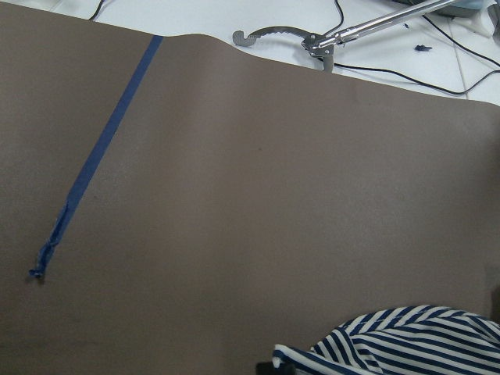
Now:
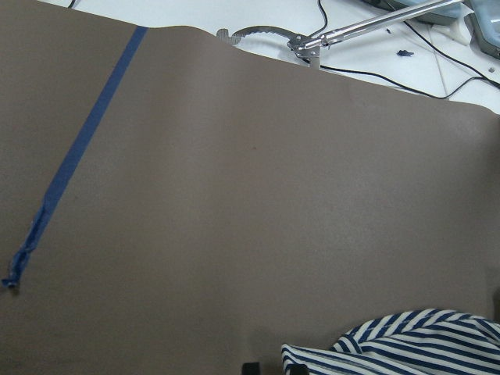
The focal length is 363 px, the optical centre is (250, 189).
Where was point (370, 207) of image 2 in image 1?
[371, 206]
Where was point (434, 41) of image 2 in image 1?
[454, 34]
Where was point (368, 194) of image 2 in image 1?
[369, 194]
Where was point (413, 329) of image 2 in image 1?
[406, 324]
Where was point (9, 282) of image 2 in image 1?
[36, 272]
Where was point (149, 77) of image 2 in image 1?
[163, 84]
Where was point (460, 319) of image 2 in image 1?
[453, 316]
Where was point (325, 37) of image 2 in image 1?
[339, 35]
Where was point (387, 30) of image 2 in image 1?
[405, 25]
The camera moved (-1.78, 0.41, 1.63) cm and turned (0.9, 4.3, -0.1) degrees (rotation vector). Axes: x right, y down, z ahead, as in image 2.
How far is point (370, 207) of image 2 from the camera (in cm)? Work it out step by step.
Match in image 1: (371, 206)
Lens distortion: small
Without the rotation = (371, 206) rotated by (-0.9, -4.3, 0.1) degrees = (341, 211)
Disparity in x = 341 − 370 = -29 px
Pixels from centre = 341 − 250 = 91 px
Depth = (focal length × move right − pixels from centre × move ahead) / disparity = (363 × (-1.78) − 91 × 1.63) / (-29) = (-646.14 − 148.33) / (-29) = -794.47 / (-29) = 27.4 cm
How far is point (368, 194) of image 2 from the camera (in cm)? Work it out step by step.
Match in image 1: (369, 194)
Lens distortion: small
Without the rotation = (369, 194) rotated by (-0.9, -4.3, 0.1) degrees = (340, 200)
Disparity in x = 340 − 368 = -28 px
Pixels from centre = 340 − 250 = 90 px
Depth = (focal length × move right − pixels from centre × move ahead) / disparity = (363 × (-1.78) − 90 × 1.63) / (-28) = (-646.14 − 146.7) / (-28) = -792.84 / (-28) = 28.3 cm
